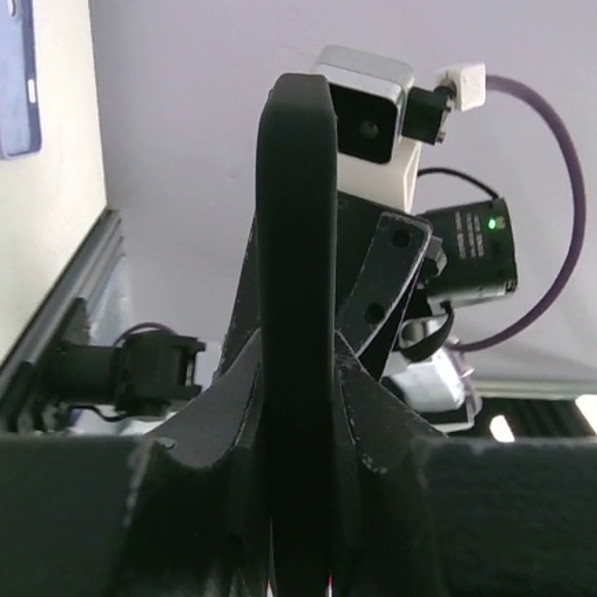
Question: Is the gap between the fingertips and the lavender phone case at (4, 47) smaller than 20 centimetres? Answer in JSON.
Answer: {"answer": false}

